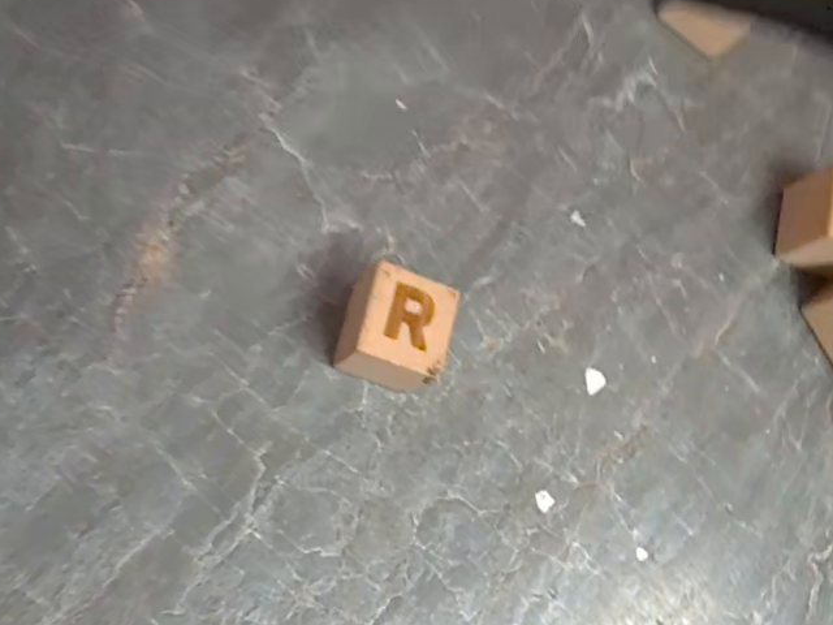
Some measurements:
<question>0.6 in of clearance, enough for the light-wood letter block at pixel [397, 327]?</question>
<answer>No.</answer>
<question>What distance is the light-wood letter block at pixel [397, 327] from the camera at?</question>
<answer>0.283 m.</answer>
